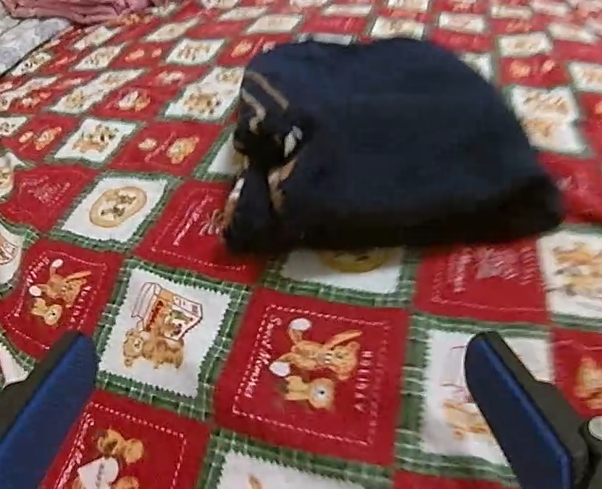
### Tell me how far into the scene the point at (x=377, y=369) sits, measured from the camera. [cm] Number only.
23.0

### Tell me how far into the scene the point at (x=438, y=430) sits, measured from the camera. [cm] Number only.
20.2

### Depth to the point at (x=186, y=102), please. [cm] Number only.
47.7

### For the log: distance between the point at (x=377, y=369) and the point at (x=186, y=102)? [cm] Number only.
37.9

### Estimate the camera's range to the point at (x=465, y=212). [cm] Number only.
27.2

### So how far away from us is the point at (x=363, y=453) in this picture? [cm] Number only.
20.0

